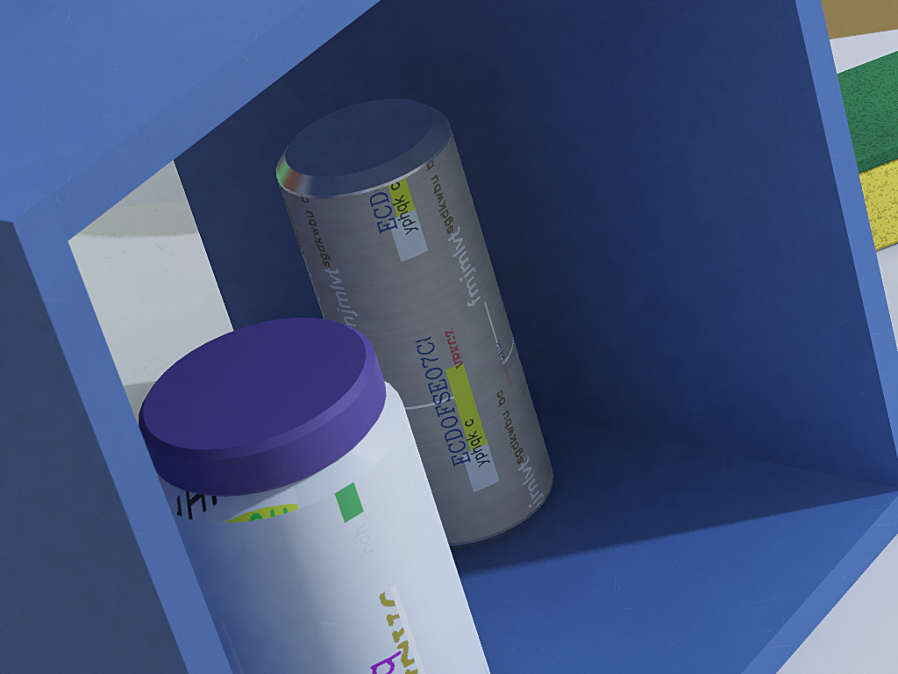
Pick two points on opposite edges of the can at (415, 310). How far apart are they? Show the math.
True span ~ 14.0 cm
Opposite edges: (348, 106), (492, 540)
Apparent span = sqrt((492 - 348)**2 + (540 - 106)**2) = 457 px
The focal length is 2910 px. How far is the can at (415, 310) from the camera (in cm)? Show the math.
Distance from the camera = focal length * true span / apparent span = 2910 * 14.0 / 457 = 89.1 cm
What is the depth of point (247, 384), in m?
0.773
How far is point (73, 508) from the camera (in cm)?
63.0
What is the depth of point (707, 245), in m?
0.857
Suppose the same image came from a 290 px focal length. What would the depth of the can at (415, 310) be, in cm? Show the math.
Distance from the camera = focal length * true span / apparent span = 290 * 14.0 / 457 = 8.9 cm
